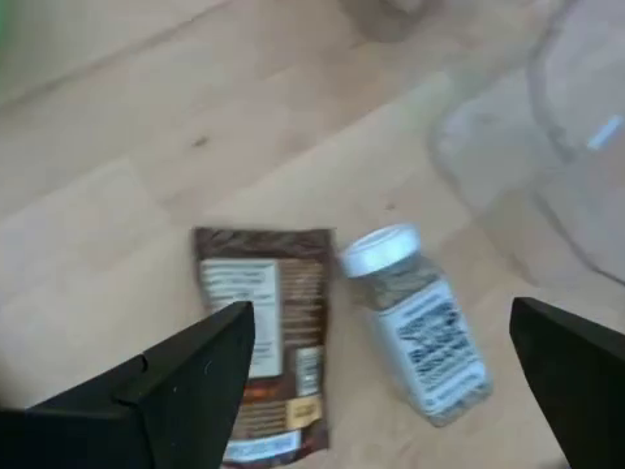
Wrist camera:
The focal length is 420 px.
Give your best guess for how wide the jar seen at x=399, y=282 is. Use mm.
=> I'd estimate 46 mm.
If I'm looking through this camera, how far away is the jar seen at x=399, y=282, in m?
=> I'd say 0.215 m.
